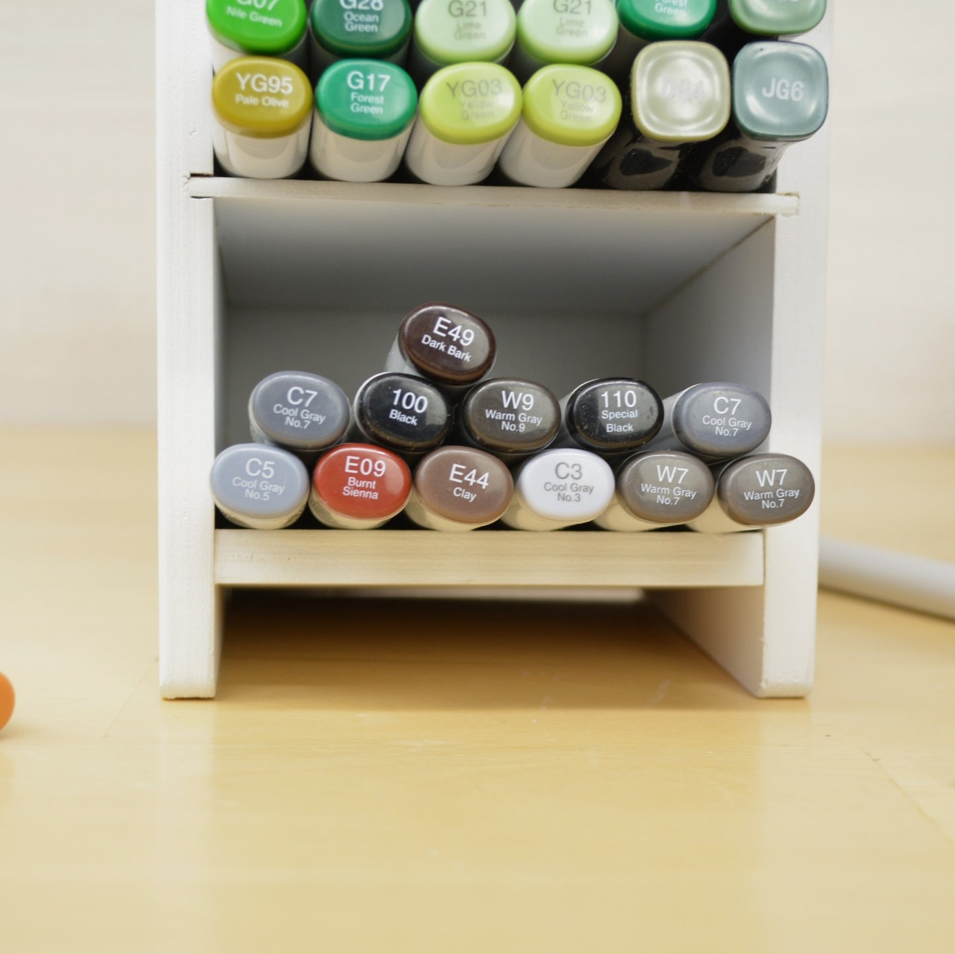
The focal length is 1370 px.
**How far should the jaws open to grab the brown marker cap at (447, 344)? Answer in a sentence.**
I'd say 1.5 centimetres.

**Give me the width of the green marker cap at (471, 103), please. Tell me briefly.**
Maybe 1.5 centimetres.

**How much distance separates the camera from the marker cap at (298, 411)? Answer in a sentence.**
Its depth is about 20.4 centimetres.

